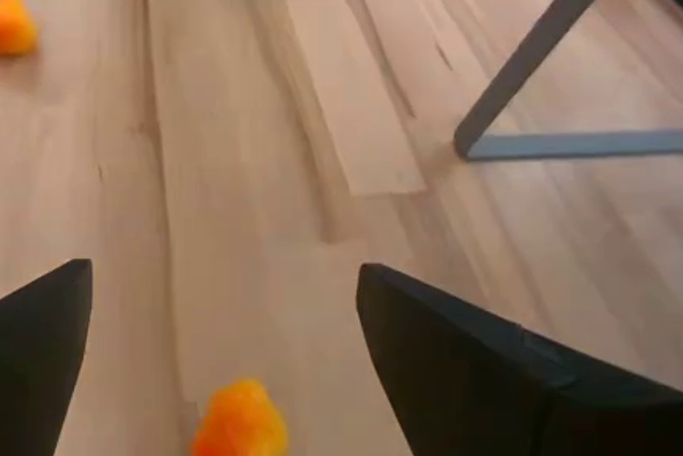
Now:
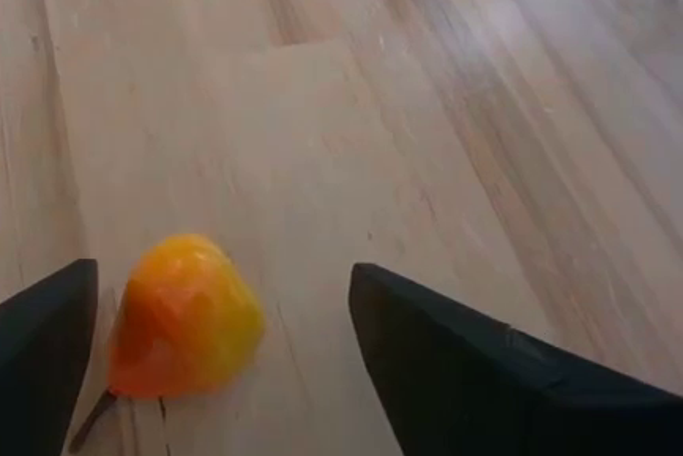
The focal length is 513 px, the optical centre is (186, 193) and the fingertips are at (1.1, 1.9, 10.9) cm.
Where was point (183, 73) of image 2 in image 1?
[254, 260]
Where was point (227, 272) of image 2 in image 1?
[272, 411]
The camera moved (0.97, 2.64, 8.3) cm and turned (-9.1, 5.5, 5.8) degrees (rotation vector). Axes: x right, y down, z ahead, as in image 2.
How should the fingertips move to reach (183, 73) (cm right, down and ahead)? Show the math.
Same point in image 1: (254, 260)
Lens distortion: small
With the camera's turn undone = (254, 260) rotated by (9.1, -5.5, -5.8) degrees = (206, 173)
Parallax in y = 173 - 73 = 100 px
Pixels from centre = 173 - 193 = -20 px
Depth = (focal length · move down - pixels from centre · move ahead) / parallax = (513 · 2.64 - (-20) · 8.3) / 100 = (1354.32 - (-166)) / 100 = 1520.32 / 100 = 15.2 cm
Right of the camera = (x - centre x) · depth / focal length = (183 - 186) · 15.2 / 513 = -0.1 cm
Down from the camera = (y - centre y) · depth / focal length = (73 - 193) · 15.2 / 513 = -3.6 cm
Offset = (right, down, depth) - fingertips = (-0.1, -3.6, 15.2) - (1.1, 1.9, 10.9) = (-1.2, -5.5, 4.3) cm
Between the fingers? no
